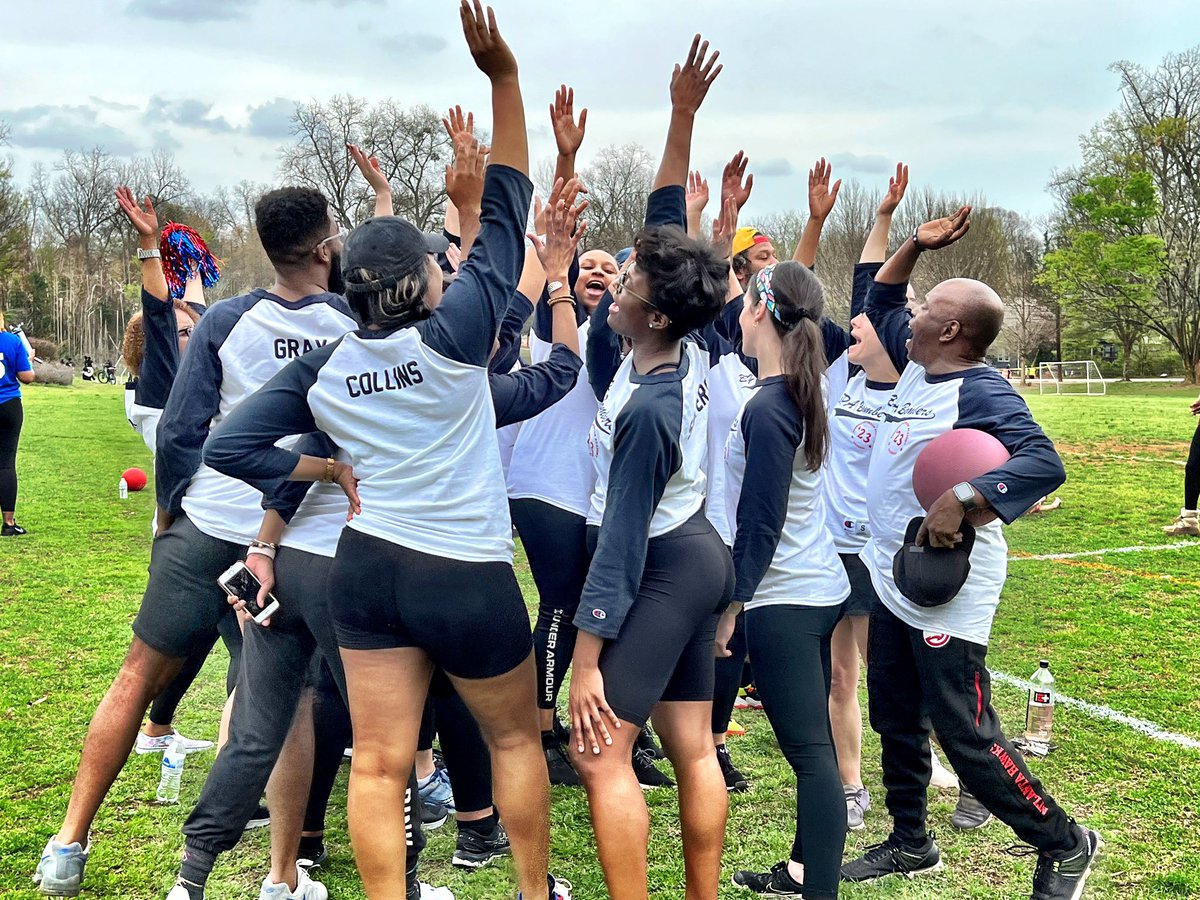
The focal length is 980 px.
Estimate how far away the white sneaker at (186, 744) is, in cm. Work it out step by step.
Opposite edges: (134, 744), (212, 743)
Physical span parallel to the image plane ≈ 36.5 cm
Span in the image = √((212 − 134)² + (744 − 743)²) = 78 px
Depth = focal length × physical span ÷ span in the image = 980 × 36.5 ÷ 78 = 458.6 cm
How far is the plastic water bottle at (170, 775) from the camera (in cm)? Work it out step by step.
Opposite edges: (176, 738), (165, 804)
Physical span parallel to the image plane ≈ 28.1 cm
Span in the image = √((176 − 165)² + (804 − 738)²) = 67 px
Depth = focal length × physical span ÷ span in the image = 980 × 28.1 ÷ 67 = 411.0 cm
